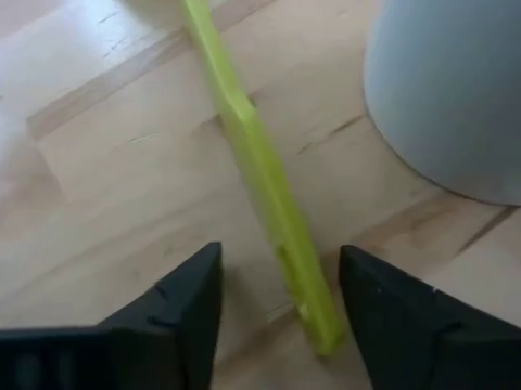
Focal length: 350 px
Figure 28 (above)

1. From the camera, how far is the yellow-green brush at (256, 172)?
10.3 centimeters
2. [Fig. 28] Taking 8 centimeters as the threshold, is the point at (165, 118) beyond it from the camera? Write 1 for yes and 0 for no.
1
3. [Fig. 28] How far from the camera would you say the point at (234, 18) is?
13.0 centimeters
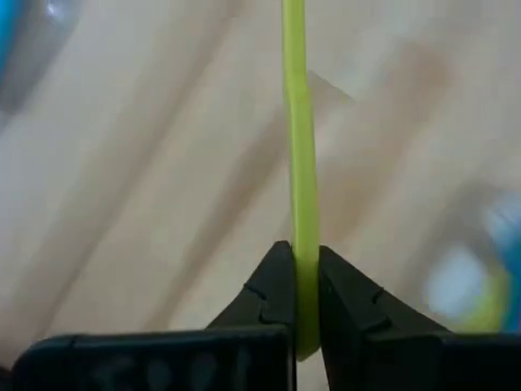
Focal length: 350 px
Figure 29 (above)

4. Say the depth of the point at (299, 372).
22.7 centimeters
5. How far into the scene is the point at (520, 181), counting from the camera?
20.6 centimeters
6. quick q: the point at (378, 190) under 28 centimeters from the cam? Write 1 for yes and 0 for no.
1
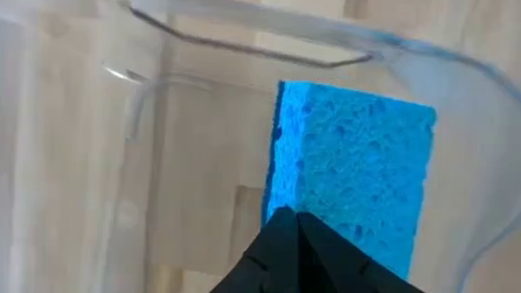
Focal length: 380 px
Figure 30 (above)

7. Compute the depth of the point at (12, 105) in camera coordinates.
20.8 centimeters
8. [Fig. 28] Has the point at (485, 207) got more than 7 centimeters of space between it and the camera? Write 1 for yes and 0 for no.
1
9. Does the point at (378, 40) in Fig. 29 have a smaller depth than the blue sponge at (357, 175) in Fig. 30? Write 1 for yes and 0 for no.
0
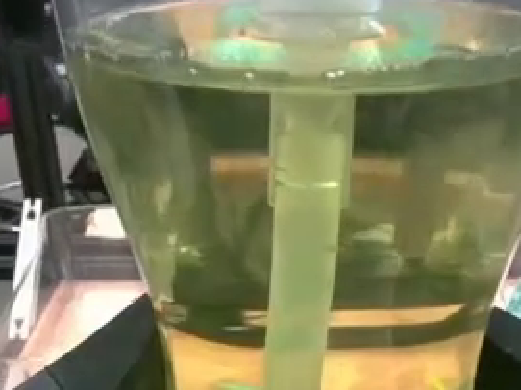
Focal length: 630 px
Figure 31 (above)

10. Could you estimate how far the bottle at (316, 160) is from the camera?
6.2 centimeters
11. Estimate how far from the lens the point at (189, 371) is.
7.8 centimeters
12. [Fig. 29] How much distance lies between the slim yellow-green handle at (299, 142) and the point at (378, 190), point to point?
13.2 centimeters
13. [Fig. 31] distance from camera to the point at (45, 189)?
69.0 centimeters
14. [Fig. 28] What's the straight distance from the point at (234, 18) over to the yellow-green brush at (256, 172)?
6.6 centimeters
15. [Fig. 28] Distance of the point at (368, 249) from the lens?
10.1 centimeters
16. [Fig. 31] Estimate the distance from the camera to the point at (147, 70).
6.3 centimeters
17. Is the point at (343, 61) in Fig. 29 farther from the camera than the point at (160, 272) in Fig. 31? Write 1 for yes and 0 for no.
1
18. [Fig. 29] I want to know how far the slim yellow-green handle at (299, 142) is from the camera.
9.5 centimeters
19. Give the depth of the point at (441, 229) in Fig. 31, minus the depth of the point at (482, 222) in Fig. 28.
-3.4 centimeters
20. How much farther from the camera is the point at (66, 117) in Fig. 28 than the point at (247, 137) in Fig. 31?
5.9 centimeters
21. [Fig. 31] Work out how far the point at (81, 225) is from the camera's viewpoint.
70.3 centimeters
